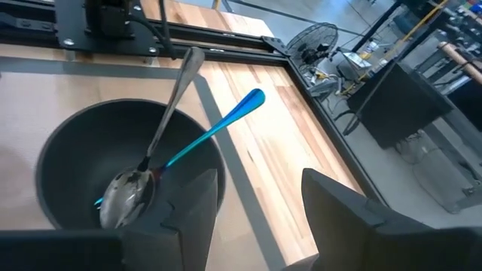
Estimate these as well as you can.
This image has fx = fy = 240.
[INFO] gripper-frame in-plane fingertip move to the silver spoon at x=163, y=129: Left 3 inches / down 1 inch.
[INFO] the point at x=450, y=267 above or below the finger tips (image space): Below.
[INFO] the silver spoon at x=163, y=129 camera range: 10 inches.
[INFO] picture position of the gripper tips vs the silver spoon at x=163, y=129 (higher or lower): Lower.
